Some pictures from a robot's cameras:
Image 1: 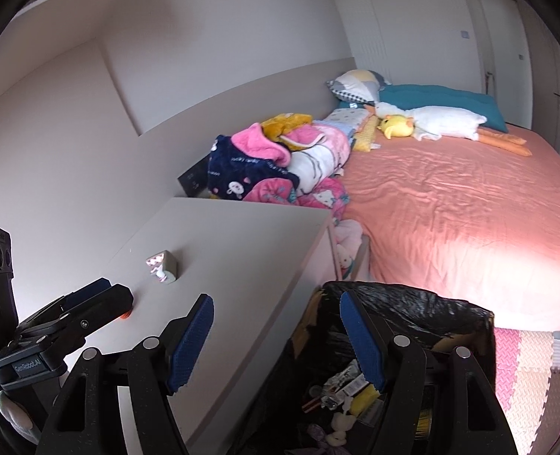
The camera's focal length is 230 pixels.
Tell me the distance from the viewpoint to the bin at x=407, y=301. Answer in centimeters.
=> 31.6 cm
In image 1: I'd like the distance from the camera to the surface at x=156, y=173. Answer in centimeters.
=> 58.6 cm
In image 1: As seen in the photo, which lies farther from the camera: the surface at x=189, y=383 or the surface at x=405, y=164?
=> The surface at x=405, y=164
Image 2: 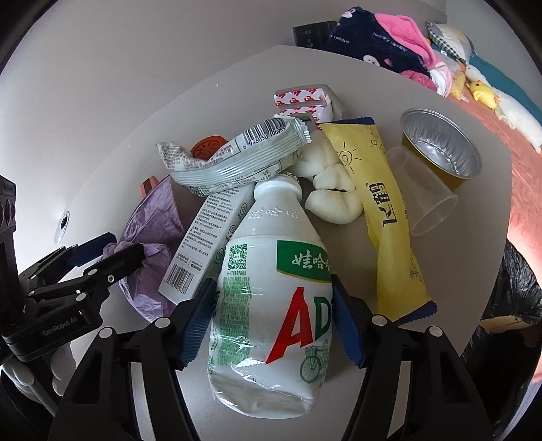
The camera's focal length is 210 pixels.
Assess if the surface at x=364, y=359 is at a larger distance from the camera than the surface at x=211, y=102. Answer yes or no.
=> No
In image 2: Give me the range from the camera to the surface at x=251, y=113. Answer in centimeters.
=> 21.5 cm
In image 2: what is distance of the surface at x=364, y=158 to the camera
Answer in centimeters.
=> 10.9 cm
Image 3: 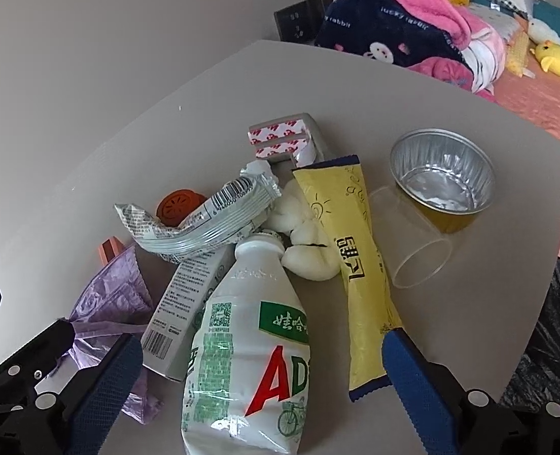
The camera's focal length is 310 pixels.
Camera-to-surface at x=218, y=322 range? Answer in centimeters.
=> 15.4 cm
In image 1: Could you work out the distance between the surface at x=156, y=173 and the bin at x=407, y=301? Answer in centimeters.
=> 68.5 cm
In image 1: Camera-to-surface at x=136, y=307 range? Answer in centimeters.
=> 33.5 cm
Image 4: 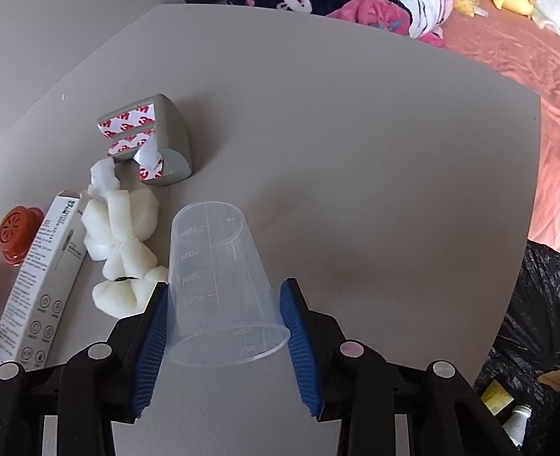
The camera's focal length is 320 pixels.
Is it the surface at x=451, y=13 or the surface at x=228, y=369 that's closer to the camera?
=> The surface at x=228, y=369
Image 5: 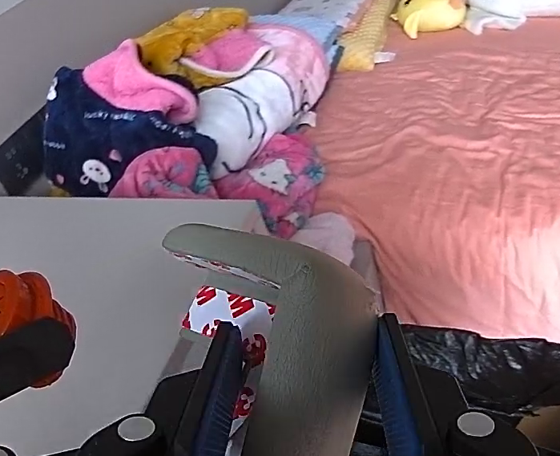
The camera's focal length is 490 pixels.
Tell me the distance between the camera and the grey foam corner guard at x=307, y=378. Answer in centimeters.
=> 9.7 cm
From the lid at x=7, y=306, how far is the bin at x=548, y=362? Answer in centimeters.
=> 36.2 cm
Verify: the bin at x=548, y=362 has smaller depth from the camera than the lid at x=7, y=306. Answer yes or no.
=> No
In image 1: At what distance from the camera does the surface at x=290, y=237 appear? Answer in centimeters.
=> 35.8 cm
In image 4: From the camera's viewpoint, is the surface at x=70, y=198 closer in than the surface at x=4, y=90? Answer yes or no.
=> Yes
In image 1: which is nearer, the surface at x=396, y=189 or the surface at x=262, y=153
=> The surface at x=262, y=153
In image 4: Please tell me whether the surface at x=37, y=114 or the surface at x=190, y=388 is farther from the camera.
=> The surface at x=37, y=114
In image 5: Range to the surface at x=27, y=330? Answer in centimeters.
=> 14.0 cm
